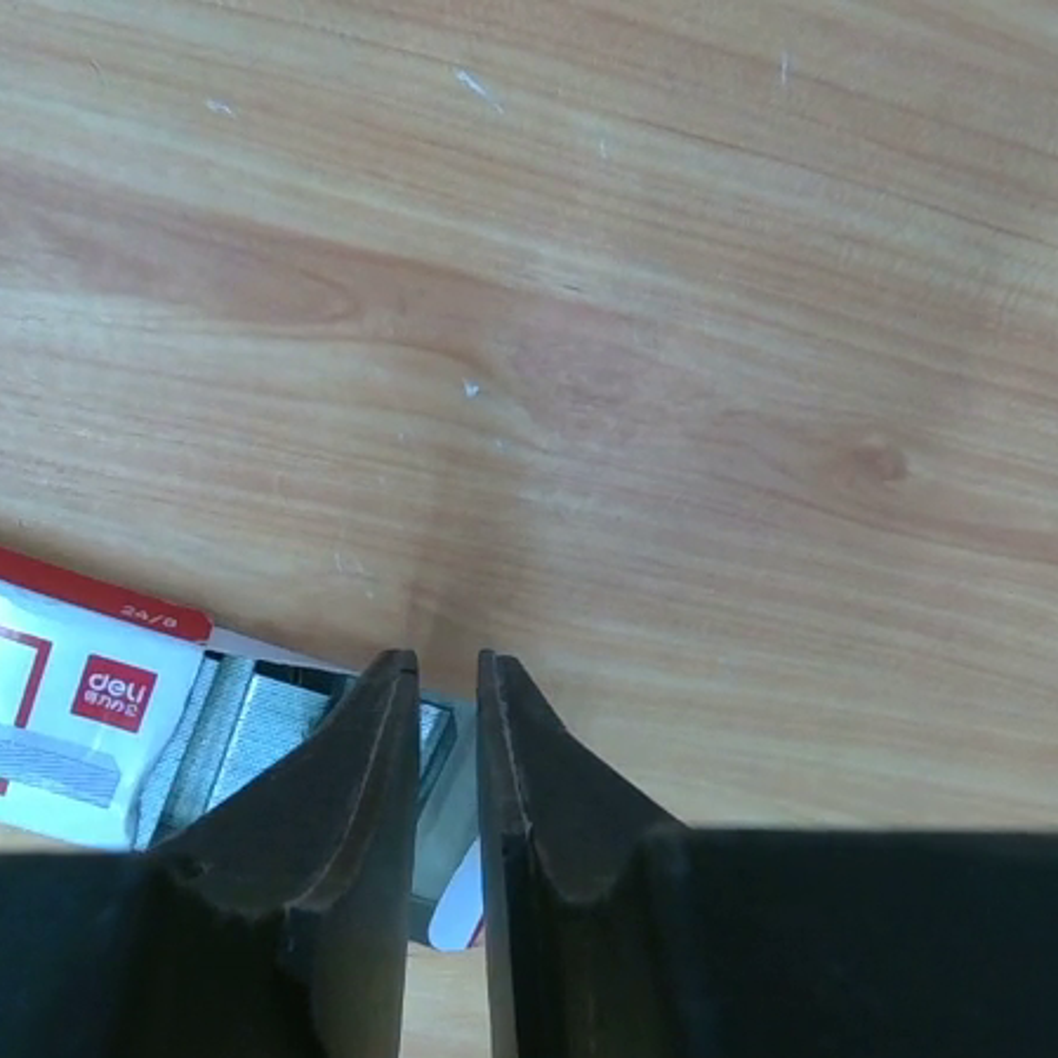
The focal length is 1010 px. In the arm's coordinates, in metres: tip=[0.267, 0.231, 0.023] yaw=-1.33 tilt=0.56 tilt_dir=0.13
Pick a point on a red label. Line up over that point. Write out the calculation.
Red label: pixel (116, 689)
Going straight down, the gripper lands at: (407, 653)
Gap right in the picture ≈ -0.042 m
Gap up in the picture ≈ 0.001 m
Picture right, in the arm's axes = (cos(yaw), sin(yaw)) = (cos(-1.33), sin(-1.33)) = (0.238, -0.971)
Picture up, in the arm's axes = (-sin(yaw), cos(yaw)) = (0.971, 0.238)
Move = gap right * picture right + gap up * picture up = -0.042 * (0.238, -0.971) + 0.001 * (0.971, 0.238) = (-0.009, 0.041) m
Target = tip + move = (0.267, 0.231) + (-0.009, 0.041) = (0.258, 0.272) m
Distance to move = sqrt((-0.009)^2 + 0.041^2) = 0.042 m
Already lined up (within 0.02 m)? 0.042 >= 0.02, so no
